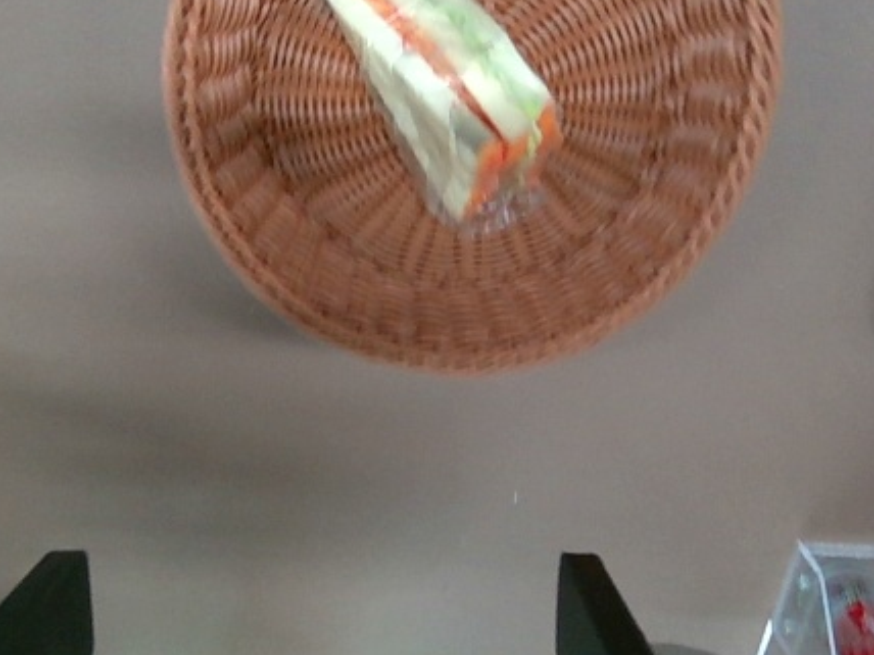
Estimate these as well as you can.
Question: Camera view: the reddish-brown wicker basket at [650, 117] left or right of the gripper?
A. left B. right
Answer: B. right

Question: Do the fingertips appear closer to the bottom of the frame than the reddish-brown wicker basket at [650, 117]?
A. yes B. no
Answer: A. yes

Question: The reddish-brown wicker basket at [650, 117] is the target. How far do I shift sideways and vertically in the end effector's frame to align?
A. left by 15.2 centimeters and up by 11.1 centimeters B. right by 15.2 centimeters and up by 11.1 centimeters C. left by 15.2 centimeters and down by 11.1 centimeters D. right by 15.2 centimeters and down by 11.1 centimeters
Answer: B. right by 15.2 centimeters and up by 11.1 centimeters

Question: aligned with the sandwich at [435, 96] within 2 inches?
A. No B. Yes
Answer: A. No

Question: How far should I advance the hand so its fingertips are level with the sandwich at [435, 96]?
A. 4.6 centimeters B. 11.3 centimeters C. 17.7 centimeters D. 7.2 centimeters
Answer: C. 17.7 centimeters

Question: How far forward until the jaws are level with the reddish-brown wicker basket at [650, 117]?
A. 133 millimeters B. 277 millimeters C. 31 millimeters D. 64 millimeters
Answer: B. 277 millimeters

